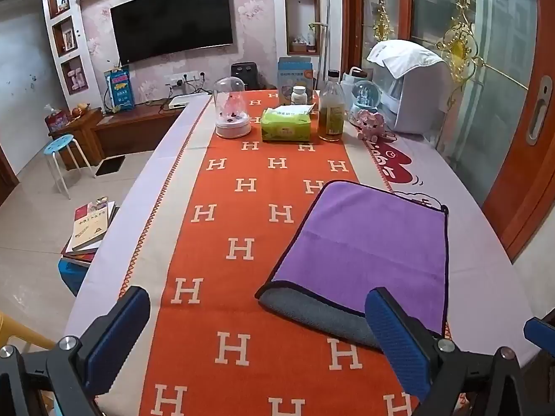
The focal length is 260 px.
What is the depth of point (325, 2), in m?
1.509
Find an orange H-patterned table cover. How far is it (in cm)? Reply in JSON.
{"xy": [215, 369], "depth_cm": 29.2}
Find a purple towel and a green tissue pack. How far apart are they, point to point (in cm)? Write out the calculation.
Purple towel: at (359, 239), depth ≈ 42.8 cm
Green tissue pack: at (289, 122), depth ≈ 65.4 cm
Difference across the image ≈ 30.6 cm
Depth difference = 65.4 - 42.8 = 22.6 cm
Straight-line distance = √(difference across the image² + depth difference²) = √(30.6² + 22.6²) = 38.0 cm
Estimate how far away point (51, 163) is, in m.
2.036
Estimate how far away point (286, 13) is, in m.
1.680
